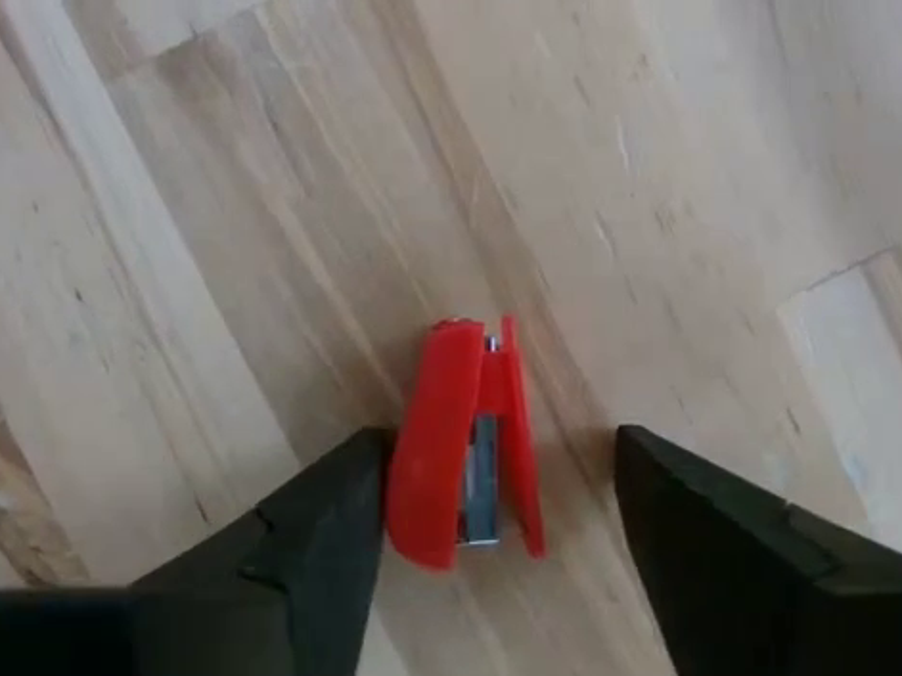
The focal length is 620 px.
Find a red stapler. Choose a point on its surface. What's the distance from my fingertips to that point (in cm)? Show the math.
Where the fingertips would meet: pixel (510, 451), depth ≈ 10.9 cm
Red stapler: pixel (466, 433), depth ≈ 9.3 cm
Forward = object depth − fingertip depth = 9.3 − 10.9 = -1.6 cm
Right of the fingertips ≈ -0.8 cm
Down from the fingertips ≈ -0.5 cm
Straight-line distance = √(forward² + right² + down²) = √((-1.6)² + (-0.8)² + (-0.5)²) = 1.9 cm
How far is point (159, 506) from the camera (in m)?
0.111
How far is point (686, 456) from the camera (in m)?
0.091
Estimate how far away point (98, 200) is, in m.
0.107
